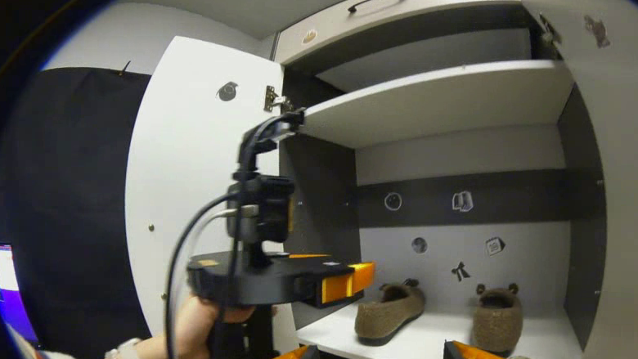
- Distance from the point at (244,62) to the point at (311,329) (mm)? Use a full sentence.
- A straight line from the point at (311,329) to the point at (244,62) would be 597mm long.
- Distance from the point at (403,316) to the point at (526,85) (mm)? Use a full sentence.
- A straight line from the point at (526,85) to the point at (403,316) would be 496mm long.
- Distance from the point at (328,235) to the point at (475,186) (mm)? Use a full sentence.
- A straight line from the point at (475,186) to the point at (328,235) would be 343mm long.
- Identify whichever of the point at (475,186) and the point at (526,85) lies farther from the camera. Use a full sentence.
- As for the point at (475,186) and the point at (526,85), the farther away is the point at (475,186).
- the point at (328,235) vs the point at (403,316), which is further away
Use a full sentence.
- Of the pair the point at (328,235) and the point at (403,316), the one farther out is the point at (328,235).
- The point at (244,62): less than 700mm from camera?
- yes
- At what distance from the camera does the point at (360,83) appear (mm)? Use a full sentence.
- The camera's distance to the point at (360,83) comes out to 639mm.
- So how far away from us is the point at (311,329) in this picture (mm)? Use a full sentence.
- The distance between the lens and the point at (311,329) is 425mm.
